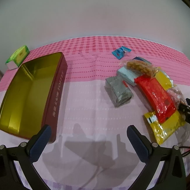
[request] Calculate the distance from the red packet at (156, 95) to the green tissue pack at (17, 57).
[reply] 0.570 m
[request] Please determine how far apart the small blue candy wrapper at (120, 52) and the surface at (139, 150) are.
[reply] 0.270 m
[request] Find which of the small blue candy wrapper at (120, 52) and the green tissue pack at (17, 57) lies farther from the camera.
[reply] the green tissue pack
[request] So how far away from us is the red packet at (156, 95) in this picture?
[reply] 0.154 m
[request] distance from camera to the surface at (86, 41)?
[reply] 0.351 m
